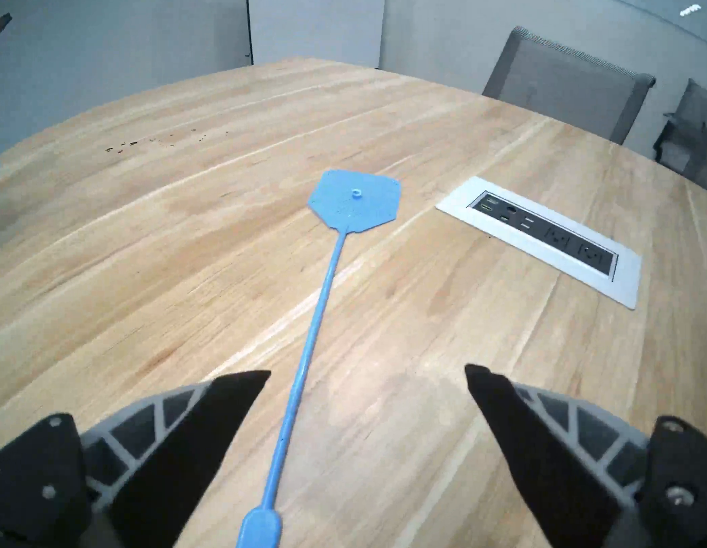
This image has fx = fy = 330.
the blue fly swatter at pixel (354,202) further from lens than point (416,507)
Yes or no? Yes.
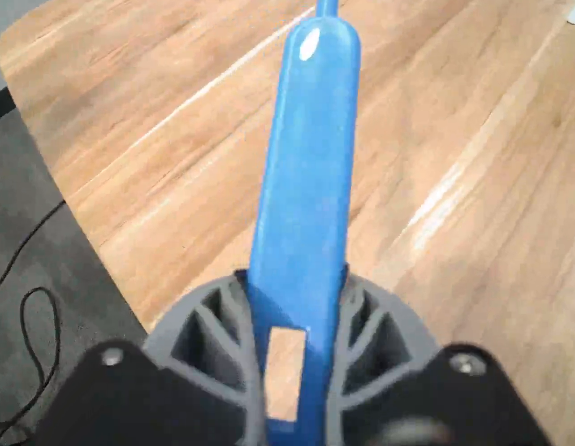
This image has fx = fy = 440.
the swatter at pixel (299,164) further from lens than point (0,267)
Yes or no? No.
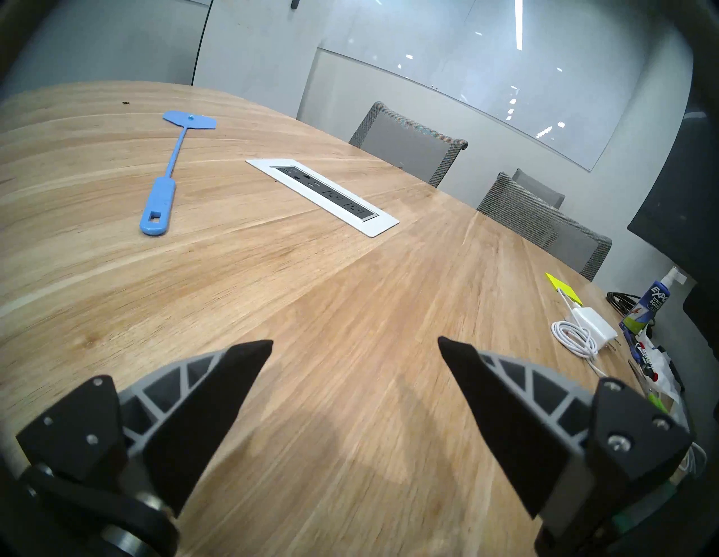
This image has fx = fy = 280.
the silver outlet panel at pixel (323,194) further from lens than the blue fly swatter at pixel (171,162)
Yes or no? Yes.
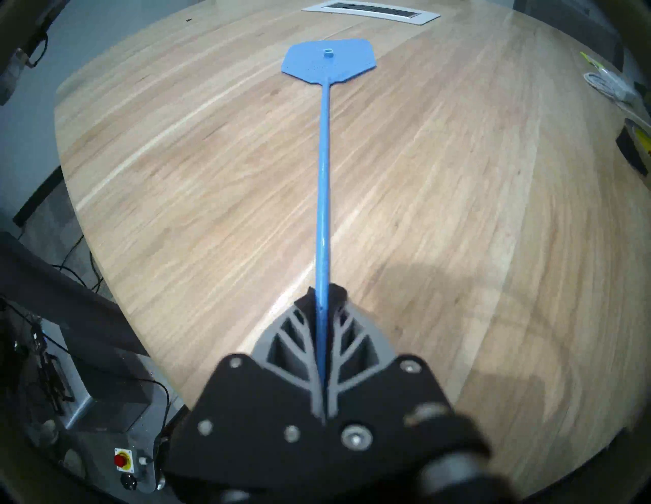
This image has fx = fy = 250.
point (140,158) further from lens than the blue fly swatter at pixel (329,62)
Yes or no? No.
